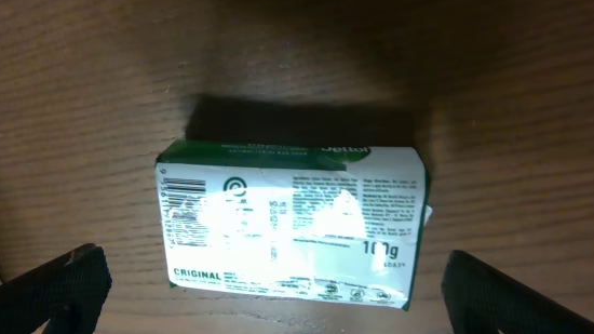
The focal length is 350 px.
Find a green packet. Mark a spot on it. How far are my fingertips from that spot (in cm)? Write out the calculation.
Where the fingertips would meet: at (269, 277), depth ≈ 9.5 cm
Green packet: at (293, 221), depth ≈ 11.3 cm
Forward = object depth − fingertip depth = 11.3 − 9.5 = 1.8 cm
Right of the fingertips ≈ 0.8 cm
Down from the fingertips ≈ -1.1 cm
Distance = √(forward² + right² + down²) = √(1.8² + 0.8² + (-1.1)²) = 2.3 cm
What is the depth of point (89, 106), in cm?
14.0
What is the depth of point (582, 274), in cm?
13.6
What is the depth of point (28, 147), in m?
0.15
